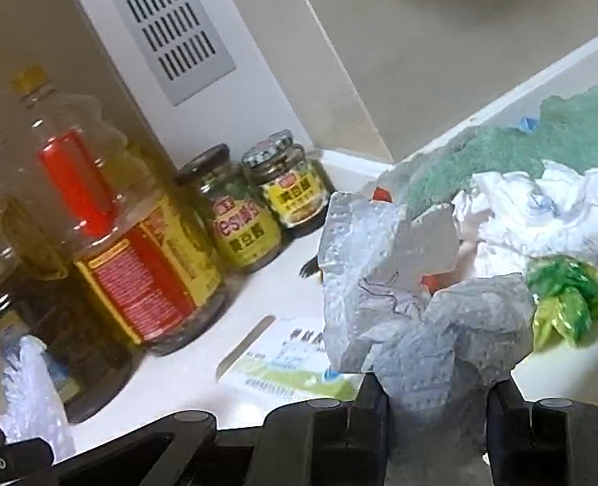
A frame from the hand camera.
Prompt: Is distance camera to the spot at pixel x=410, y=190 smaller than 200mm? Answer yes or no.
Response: no

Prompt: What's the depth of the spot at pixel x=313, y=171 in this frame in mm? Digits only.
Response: 638

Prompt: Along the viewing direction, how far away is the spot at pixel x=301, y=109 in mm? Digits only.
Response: 646

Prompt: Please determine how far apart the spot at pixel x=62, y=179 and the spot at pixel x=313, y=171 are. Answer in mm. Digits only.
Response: 263

